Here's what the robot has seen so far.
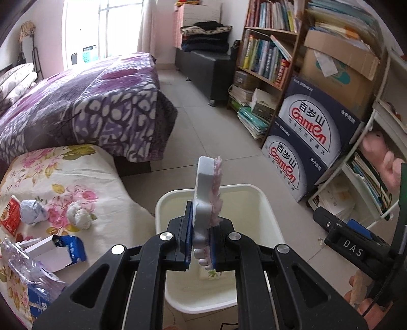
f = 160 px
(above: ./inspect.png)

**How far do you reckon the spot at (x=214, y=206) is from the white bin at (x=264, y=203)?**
0.258 m.

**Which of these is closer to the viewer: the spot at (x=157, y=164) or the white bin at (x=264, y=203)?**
The white bin at (x=264, y=203).

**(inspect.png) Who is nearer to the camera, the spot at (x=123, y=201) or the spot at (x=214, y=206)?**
The spot at (x=214, y=206).

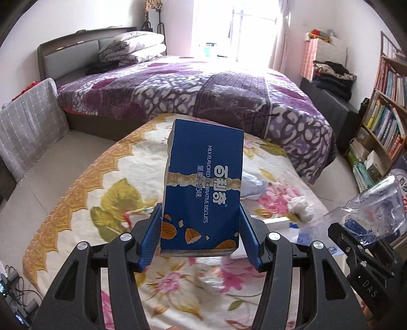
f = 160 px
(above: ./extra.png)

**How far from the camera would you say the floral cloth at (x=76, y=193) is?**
0.280 m.

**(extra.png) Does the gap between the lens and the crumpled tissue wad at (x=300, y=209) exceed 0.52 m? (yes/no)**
No.

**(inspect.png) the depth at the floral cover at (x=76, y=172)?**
0.294 m.

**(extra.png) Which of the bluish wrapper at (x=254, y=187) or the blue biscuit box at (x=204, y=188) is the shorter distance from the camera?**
The blue biscuit box.

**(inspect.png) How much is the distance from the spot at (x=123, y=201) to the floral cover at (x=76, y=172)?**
0.163 m.

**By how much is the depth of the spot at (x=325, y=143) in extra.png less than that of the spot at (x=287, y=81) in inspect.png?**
0.131 m.

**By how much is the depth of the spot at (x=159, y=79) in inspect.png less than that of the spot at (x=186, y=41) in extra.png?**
0.293 m.

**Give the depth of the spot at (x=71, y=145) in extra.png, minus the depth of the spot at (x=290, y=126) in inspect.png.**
0.200 m.

